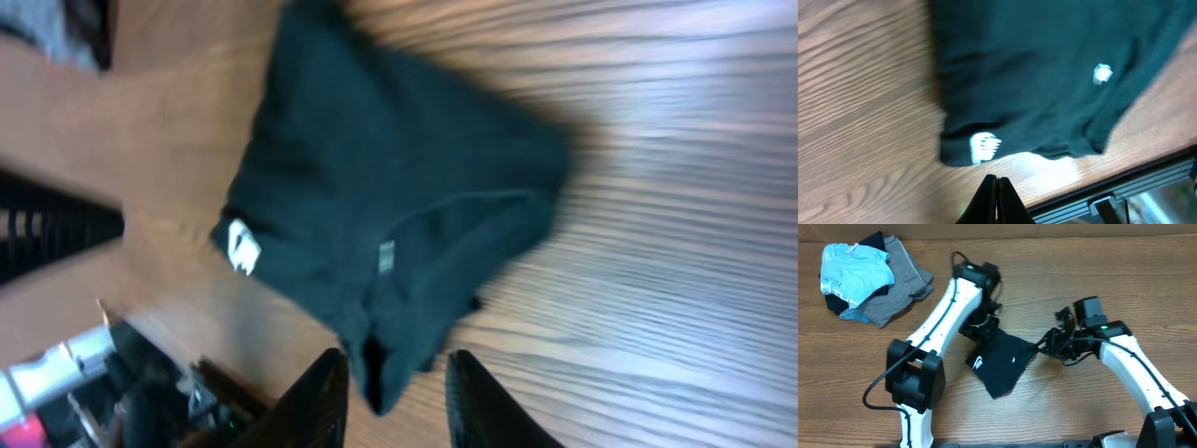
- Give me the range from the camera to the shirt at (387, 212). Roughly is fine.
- 19 cm
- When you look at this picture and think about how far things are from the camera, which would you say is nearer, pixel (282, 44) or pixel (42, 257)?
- Pixel (42, 257)
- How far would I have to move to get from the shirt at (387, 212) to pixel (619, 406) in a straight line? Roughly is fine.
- 14 cm
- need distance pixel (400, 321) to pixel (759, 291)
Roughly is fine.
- 15 cm
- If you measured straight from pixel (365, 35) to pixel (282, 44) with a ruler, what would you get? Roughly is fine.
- 5 cm
